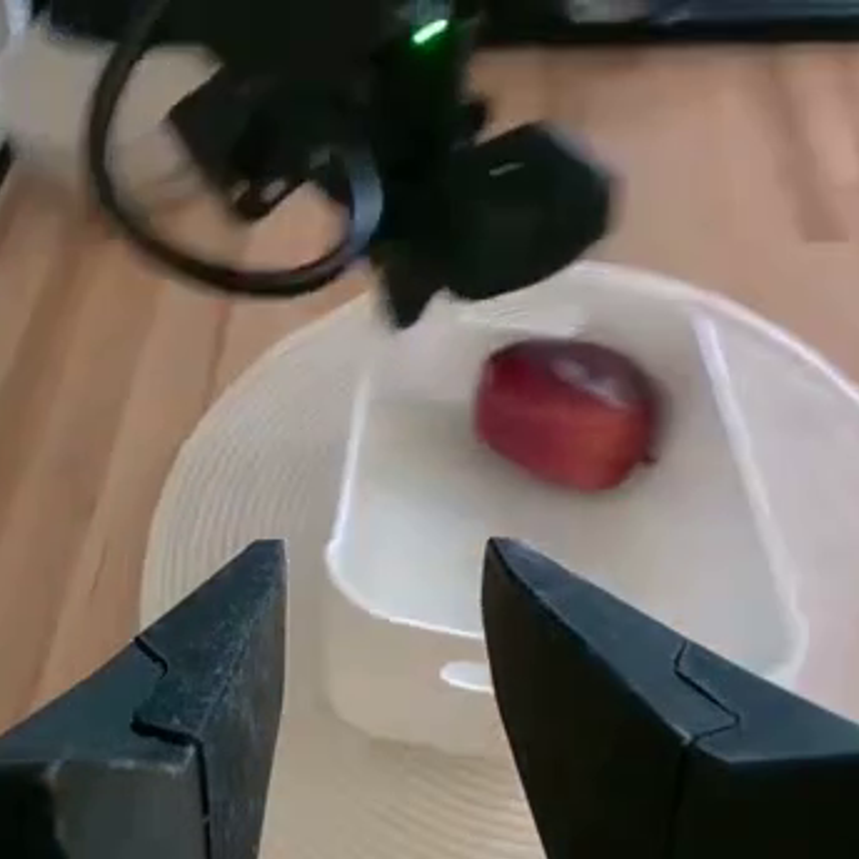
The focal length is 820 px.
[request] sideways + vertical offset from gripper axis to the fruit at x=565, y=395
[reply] right: 90 mm, then down: 43 mm
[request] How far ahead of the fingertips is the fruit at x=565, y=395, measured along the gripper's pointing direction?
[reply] 229 mm
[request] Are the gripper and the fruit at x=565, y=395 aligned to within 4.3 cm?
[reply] no
